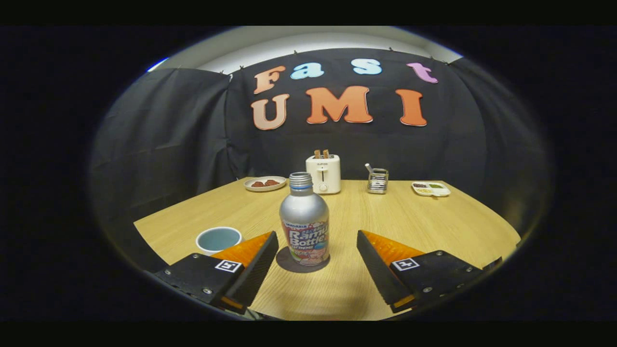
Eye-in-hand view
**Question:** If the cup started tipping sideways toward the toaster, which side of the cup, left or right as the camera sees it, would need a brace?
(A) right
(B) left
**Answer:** A

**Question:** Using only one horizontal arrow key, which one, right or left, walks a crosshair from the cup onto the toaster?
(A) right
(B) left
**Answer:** A

